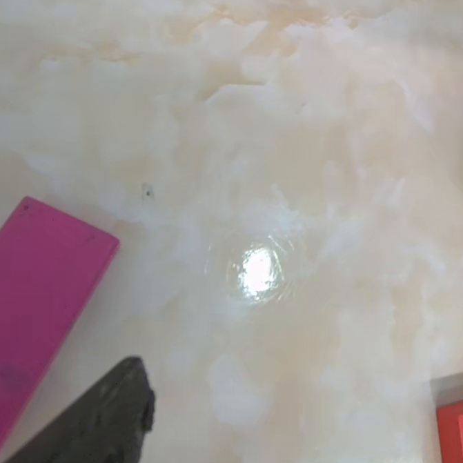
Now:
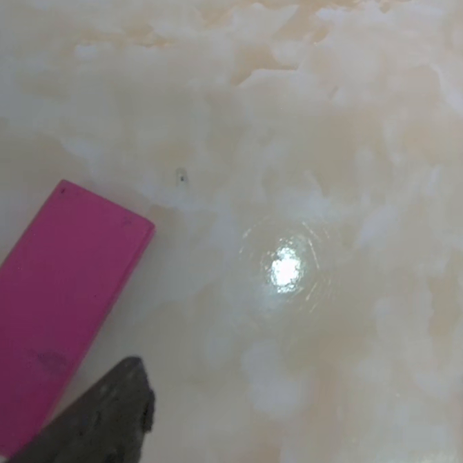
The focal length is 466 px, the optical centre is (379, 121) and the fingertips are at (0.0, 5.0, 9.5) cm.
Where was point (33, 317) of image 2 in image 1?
out of view
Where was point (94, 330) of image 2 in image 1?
[57, 346]
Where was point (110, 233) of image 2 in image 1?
[73, 249]
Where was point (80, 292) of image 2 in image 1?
[43, 308]
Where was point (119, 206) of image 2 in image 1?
[83, 222]
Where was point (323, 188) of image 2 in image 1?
[289, 201]
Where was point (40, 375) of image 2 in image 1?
out of view
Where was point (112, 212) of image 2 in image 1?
[77, 228]
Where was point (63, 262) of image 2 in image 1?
[25, 279]
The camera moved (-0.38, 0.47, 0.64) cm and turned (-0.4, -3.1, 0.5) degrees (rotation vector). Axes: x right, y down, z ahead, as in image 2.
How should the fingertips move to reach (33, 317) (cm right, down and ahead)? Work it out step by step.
Same point in image 1: out of view, so can't triangulate
Estimated depth ~ 12.3 cm
Right of the camera ~ -9.2 cm
Down from the camera ~ 4.9 cm
Offset = (right, down, depth) - fingertips = (-9.2, 4.9, 12.3) - (0.0, 5.0, 9.5) = (-9.2, -0.1, 2.8) cm
Would the fingertips close on that exact spot? no
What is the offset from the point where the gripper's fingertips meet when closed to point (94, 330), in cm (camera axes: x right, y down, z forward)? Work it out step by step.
Same point in image 1: (57, 346)
Lens distortion: small
Without the rotation = (57, 346) rotated by (0.4, 3.1, -0.5) degrees = (96, 337)
Shift in y = 337 - 330 = 7 px, too small to triangulate
Estimated depth ~ 12.8 cm
Right of the camera ~ -7.8 cm
Down from the camera ~ 5.4 cm
Offset = (right, down, depth) - fingertips = (-7.8, 5.4, 12.8) - (0.0, 5.0, 9.5) = (-7.8, 0.4, 3.3) cm
Would the fingertips close on that exact spot? no
